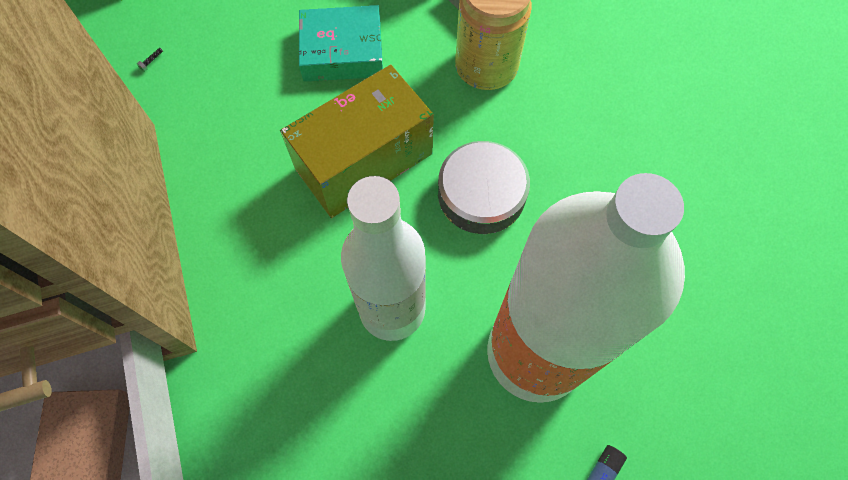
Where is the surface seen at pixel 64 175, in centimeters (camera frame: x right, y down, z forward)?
(-22.1, -4.0, 40.1)

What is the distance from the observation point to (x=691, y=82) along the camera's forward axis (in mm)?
681

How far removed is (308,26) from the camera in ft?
2.208

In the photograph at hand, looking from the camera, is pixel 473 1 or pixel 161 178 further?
pixel 161 178

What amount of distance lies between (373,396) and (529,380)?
0.480 ft

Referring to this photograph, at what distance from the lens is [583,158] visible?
648 millimetres

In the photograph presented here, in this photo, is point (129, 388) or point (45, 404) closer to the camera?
point (129, 388)

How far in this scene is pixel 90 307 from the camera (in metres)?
0.444

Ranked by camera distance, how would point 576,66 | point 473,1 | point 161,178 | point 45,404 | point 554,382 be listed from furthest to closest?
1. point 576,66
2. point 161,178
3. point 473,1
4. point 45,404
5. point 554,382

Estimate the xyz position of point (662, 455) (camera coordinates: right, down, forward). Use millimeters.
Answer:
(199, 180, 544)

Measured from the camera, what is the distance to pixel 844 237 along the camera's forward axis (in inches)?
24.26

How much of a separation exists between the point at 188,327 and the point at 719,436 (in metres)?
0.464

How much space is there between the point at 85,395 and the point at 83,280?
0.179m

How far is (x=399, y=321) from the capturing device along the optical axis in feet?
1.715

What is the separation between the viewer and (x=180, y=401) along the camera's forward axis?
561 millimetres

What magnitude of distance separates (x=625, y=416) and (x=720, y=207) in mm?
226

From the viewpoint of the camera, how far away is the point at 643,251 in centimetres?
30.0
